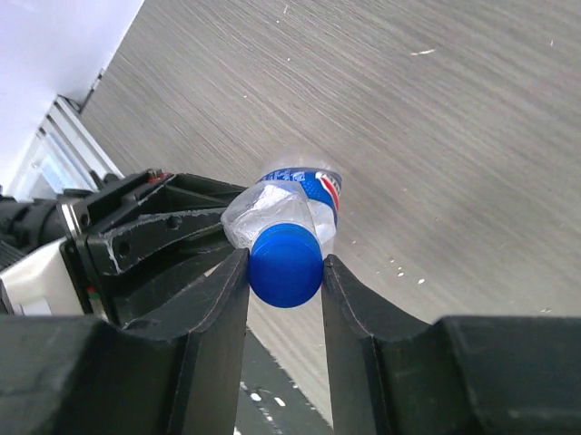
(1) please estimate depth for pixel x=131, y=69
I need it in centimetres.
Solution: 55.9 centimetres
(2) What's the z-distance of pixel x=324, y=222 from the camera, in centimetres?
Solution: 21.2 centimetres
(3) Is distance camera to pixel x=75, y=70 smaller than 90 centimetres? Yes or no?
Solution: Yes
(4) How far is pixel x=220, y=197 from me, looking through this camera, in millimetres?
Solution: 251 millimetres
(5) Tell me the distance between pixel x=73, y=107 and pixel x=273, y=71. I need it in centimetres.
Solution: 41.6 centimetres
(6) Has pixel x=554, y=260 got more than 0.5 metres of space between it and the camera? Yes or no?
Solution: No
